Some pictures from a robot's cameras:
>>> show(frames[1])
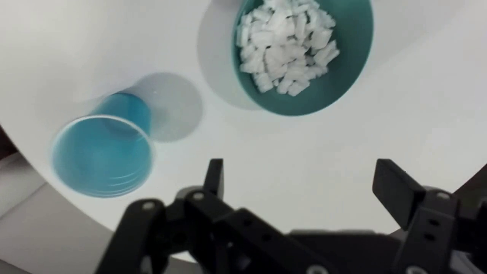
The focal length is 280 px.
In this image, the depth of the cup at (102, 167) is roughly 0.310 meters.
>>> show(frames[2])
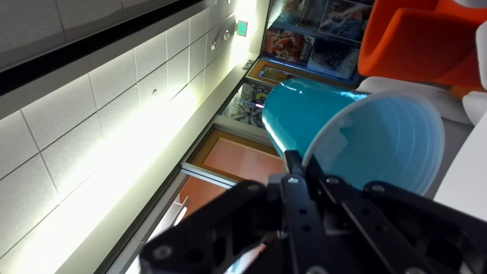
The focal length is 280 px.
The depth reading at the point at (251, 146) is 3.564 meters.
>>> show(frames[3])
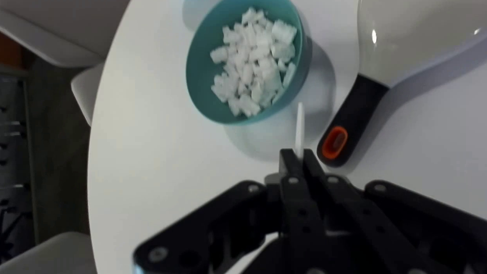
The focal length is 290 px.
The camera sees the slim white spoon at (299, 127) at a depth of 0.173 meters.
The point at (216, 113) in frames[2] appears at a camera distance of 3.943 meters.
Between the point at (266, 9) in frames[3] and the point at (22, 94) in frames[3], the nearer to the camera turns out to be the point at (266, 9) in frames[3].
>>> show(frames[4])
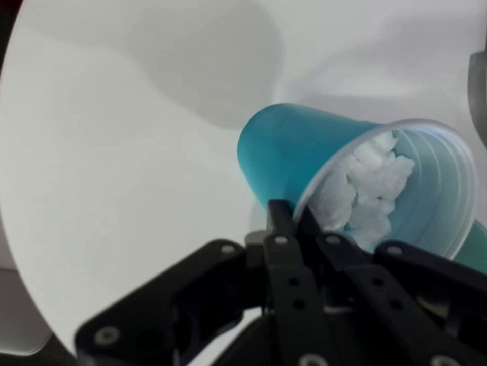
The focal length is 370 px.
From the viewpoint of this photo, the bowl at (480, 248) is 0.306 meters away.
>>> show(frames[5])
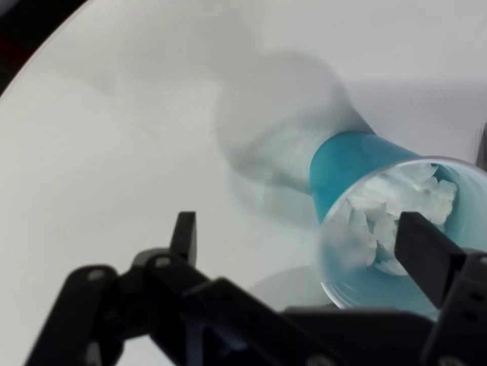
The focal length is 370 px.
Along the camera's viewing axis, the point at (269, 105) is 0.284 meters out.
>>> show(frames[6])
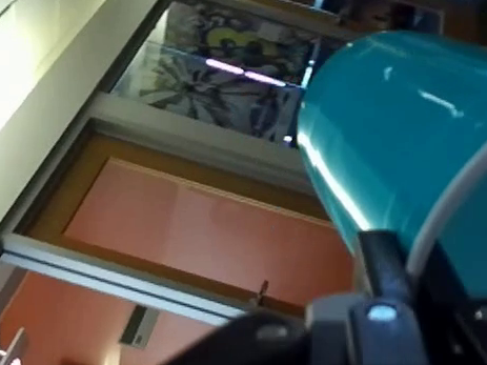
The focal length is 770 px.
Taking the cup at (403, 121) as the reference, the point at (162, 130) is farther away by 3.378 meters.
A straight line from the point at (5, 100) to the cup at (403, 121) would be 3.520 meters long.
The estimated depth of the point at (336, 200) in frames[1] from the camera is 0.543 meters.
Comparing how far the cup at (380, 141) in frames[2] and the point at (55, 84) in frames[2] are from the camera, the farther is the point at (55, 84) in frames[2].
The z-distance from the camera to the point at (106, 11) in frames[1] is 0.323 meters.
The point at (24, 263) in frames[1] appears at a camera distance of 0.806 meters.
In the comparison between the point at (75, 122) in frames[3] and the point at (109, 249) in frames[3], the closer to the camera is the point at (109, 249) in frames[3].
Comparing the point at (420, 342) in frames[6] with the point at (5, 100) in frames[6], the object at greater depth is the point at (5, 100) in frames[6].
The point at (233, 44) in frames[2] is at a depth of 4.563 meters.
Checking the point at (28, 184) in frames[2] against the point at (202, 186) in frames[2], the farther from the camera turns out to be the point at (202, 186) in frames[2].
